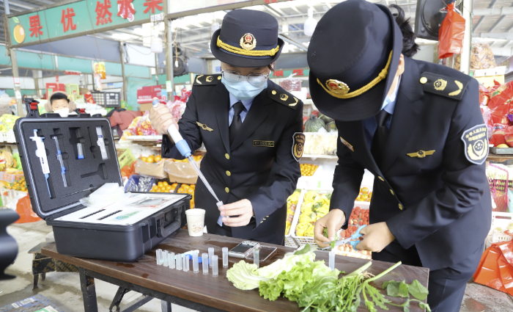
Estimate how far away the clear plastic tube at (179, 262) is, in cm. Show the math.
Edges: (178, 253), (179, 270)
Actual size ≈ 5.8 cm
Size in pixels = √((179 − 178)² + (270 − 253)²) = 17 px
Focal length ≈ 320 px
Depth = focal length × actual size / size in pixels = 320 × 5.8 / 17 = 109.2 cm
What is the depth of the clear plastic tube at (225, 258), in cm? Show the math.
Edges: (225, 246), (225, 267)
Actual size ≈ 7.5 cm
Size in pixels = 267 − 246 = 21 px
Depth = focal length × actual size / size in pixels = 320 × 7.5 / 21 = 114.3 cm
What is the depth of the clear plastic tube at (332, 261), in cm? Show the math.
Edges: (332, 250), (331, 269)
Actual size ≈ 6.5 cm
Size in pixels = √((332 − 331)² + (269 − 250)²) = 19 px
Depth = focal length × actual size / size in pixels = 320 × 6.5 / 19 = 109.5 cm
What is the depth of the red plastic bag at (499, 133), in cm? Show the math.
Edges: (495, 123), (495, 146)
Actual size ≈ 18.4 cm
Size in pixels = 146 − 123 = 23 px
Depth = focal length × actual size / size in pixels = 320 × 18.4 / 23 = 256.0 cm
